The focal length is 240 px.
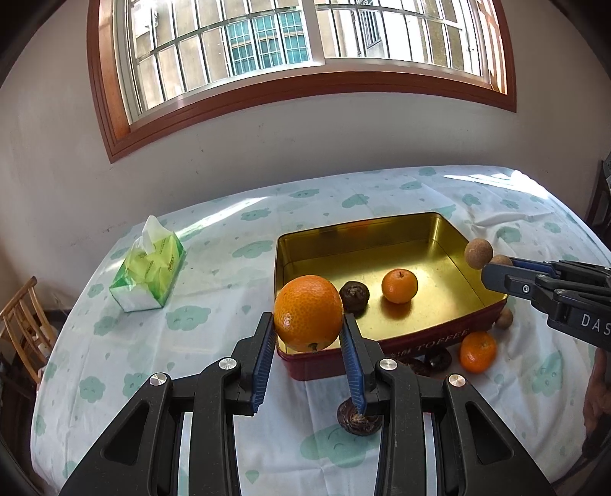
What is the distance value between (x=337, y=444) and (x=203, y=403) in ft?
0.498

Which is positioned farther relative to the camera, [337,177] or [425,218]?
[337,177]

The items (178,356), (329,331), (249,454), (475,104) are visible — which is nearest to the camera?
(329,331)

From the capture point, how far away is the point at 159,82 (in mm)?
624

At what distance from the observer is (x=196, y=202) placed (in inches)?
28.39

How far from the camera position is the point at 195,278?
338 millimetres

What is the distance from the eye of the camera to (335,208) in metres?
0.453

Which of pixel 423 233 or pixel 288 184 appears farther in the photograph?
pixel 288 184

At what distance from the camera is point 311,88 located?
542 mm

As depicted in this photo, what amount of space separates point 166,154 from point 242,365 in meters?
0.767

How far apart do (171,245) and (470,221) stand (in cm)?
50.7

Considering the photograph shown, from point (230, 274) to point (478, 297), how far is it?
0.343 meters

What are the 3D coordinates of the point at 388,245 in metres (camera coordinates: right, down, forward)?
(0.123, -0.005, 0.333)

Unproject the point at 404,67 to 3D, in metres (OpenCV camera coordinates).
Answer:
(0.326, -0.607, 0.558)

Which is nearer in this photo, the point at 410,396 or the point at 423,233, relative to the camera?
the point at 410,396

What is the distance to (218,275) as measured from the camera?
0.339m

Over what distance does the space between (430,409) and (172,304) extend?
1.102ft

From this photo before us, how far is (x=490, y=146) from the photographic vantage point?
62.7 centimetres

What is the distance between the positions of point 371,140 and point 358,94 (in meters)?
0.149

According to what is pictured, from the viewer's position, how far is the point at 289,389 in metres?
0.189

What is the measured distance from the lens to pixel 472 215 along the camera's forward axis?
364mm

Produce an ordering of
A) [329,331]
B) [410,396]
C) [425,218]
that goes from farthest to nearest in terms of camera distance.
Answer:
[425,218] > [329,331] > [410,396]

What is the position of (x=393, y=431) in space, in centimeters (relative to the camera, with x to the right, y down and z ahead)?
(2.4, 5.0, 4.6)
